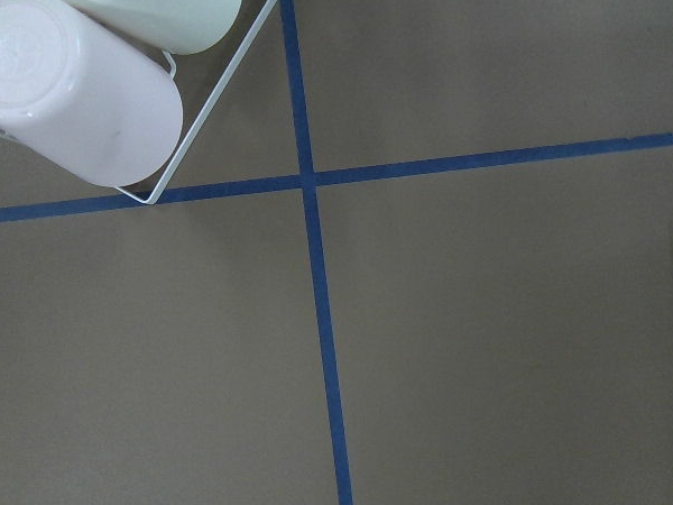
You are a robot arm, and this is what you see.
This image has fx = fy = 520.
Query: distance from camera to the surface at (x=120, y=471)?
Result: 14.4 in
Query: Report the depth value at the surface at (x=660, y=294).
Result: 14.9 in
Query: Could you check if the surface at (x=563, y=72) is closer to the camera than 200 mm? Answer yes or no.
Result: No
